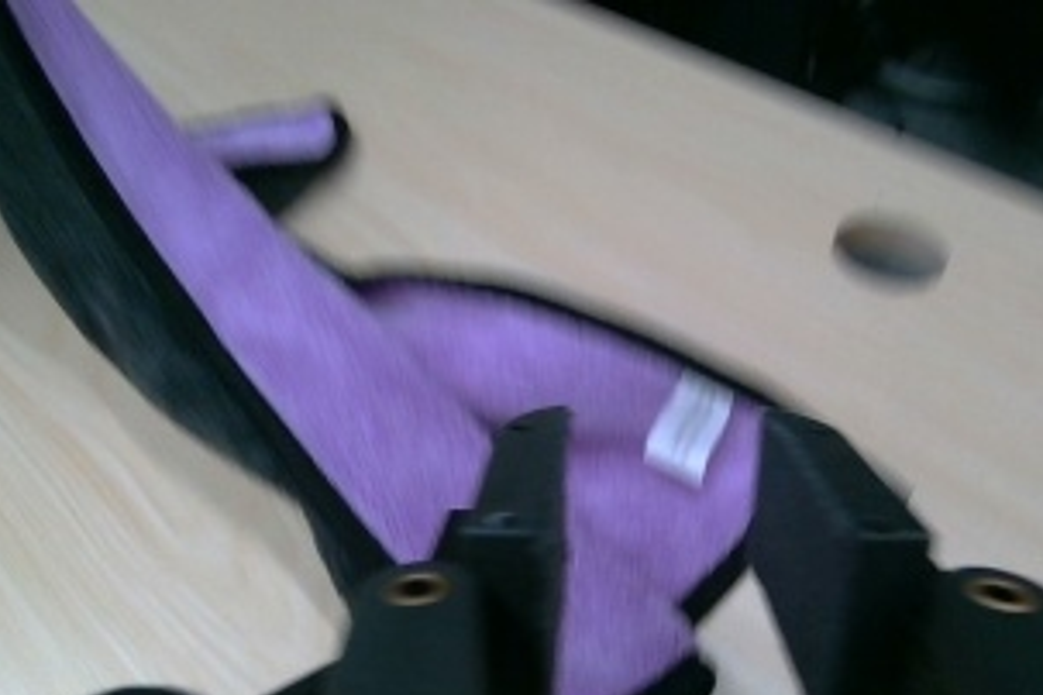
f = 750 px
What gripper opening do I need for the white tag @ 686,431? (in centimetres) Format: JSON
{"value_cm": 2.2}
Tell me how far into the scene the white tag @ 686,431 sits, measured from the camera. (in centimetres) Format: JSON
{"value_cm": 24.6}
